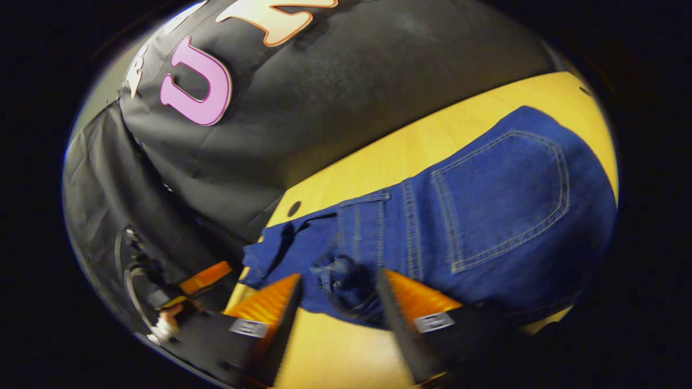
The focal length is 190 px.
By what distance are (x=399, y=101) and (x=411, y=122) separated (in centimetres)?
6.5

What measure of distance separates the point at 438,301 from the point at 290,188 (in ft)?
1.989

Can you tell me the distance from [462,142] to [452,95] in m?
0.174

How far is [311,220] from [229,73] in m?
0.432

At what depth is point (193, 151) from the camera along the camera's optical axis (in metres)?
0.499

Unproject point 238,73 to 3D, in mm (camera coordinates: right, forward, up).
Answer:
(-256, 300, 331)

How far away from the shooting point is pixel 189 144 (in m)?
0.471

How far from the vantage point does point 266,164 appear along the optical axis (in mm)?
536

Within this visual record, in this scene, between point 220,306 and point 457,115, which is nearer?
point 457,115

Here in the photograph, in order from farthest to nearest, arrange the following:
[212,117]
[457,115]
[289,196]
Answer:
[289,196] > [212,117] > [457,115]

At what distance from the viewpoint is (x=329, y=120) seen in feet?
1.353

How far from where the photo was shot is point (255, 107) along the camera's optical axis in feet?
1.255

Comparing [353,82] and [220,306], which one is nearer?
[353,82]

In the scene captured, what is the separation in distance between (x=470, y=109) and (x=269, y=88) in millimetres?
440

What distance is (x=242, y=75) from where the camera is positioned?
0.999 feet

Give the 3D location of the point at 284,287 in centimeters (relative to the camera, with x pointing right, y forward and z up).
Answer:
(-4.2, 10.8, -7.2)

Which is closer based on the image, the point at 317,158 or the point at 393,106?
the point at 393,106

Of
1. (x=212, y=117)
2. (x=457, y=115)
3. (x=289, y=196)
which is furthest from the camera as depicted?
(x=289, y=196)

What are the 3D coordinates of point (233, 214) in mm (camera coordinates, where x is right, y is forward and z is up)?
(-511, 737, -106)

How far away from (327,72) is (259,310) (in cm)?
43.3

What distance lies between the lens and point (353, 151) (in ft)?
1.552

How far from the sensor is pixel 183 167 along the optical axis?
1.805 ft

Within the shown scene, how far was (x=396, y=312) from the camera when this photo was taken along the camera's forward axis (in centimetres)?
7.2
